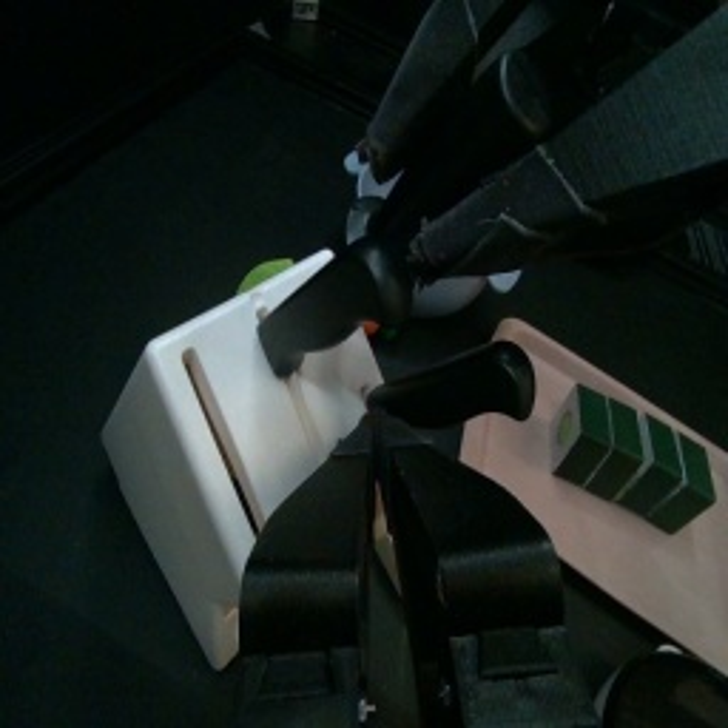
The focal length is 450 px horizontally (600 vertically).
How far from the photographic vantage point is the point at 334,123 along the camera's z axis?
502 millimetres

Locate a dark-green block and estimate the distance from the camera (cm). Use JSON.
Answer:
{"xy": [632, 456], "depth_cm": 28.6}

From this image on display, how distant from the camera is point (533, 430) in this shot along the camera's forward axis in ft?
1.09

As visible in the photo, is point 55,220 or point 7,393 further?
point 55,220

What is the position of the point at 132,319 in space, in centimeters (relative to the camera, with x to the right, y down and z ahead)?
(-15.7, -2.4, 29.9)

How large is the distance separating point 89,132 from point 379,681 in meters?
0.38

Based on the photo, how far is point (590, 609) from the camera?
0.27 metres

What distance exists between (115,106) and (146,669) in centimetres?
35.7

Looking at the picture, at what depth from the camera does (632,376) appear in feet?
1.30

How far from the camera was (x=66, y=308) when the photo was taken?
29.0cm

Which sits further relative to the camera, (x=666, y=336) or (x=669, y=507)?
(x=666, y=336)

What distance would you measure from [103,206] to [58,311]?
0.298 feet

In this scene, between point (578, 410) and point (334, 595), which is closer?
point (334, 595)

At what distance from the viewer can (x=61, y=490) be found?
23.1 centimetres

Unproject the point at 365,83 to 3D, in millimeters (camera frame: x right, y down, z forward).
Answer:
(0, -269, 560)

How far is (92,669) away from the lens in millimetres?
196

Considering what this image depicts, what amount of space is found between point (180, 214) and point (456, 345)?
0.24 metres

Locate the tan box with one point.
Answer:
[220, 450]

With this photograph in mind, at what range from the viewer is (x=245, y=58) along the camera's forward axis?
1.760 ft
